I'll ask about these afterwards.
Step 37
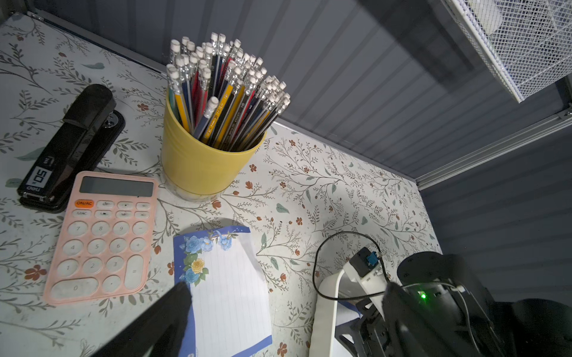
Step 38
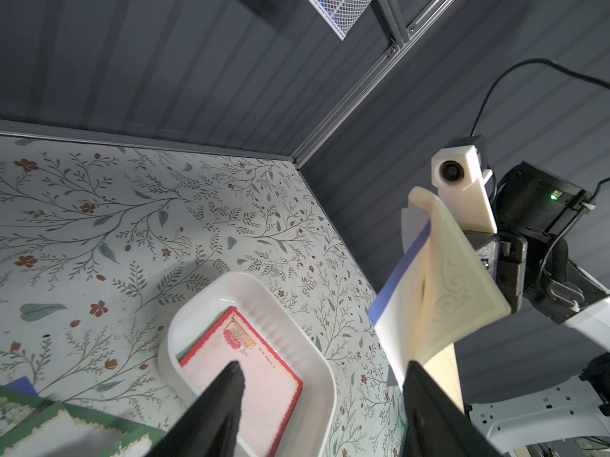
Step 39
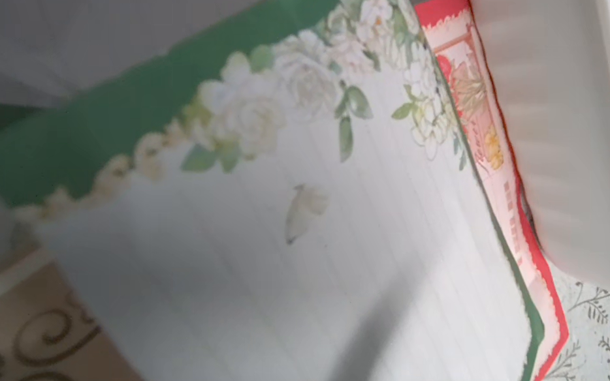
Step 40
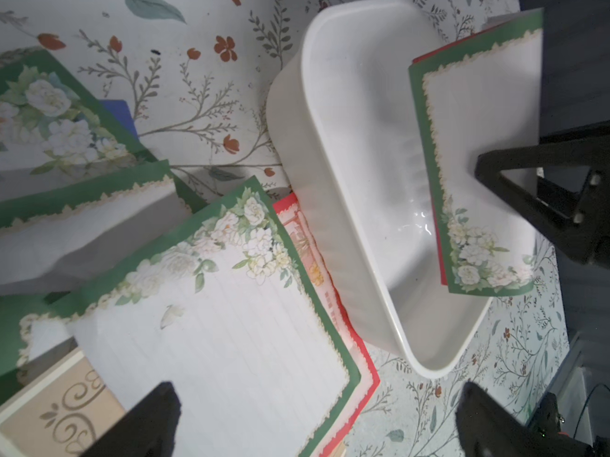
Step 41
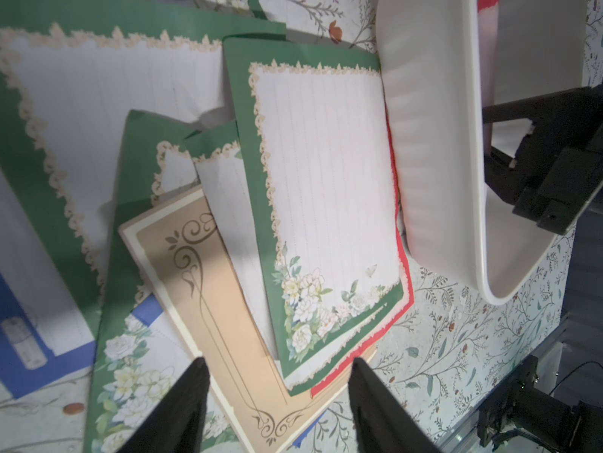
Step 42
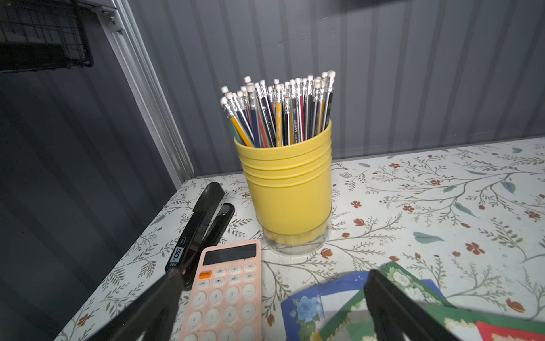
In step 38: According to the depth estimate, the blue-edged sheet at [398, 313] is 13.7 centimetres from the camera.
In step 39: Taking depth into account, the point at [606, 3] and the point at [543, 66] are 3.1 centimetres apart.
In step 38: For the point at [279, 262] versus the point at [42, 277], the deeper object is the point at [279, 262].
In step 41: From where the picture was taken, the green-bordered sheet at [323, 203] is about 14.9 centimetres away.
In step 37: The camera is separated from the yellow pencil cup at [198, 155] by 20.8 centimetres.
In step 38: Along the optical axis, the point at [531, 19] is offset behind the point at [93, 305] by 24.4 centimetres.
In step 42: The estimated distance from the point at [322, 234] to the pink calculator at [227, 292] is 13.3 centimetres.
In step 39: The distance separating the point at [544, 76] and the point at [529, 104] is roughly 1.5 centimetres.
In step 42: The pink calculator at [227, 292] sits 22.1 centimetres from the camera.
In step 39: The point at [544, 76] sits 13.3 centimetres from the camera.
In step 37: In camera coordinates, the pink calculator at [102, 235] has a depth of 23.6 centimetres.
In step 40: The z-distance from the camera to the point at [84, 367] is 14.0 centimetres.
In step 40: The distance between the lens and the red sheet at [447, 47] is 18.5 centimetres.
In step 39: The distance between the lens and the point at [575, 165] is 13.7 centimetres.
